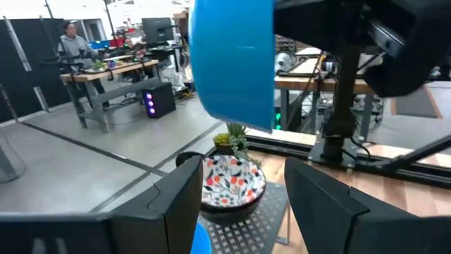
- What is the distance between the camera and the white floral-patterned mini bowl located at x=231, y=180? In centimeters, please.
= 38.6
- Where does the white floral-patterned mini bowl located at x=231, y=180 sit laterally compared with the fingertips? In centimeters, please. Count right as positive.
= -0.3
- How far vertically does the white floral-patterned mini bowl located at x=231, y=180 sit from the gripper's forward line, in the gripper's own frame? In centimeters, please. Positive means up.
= -15.8
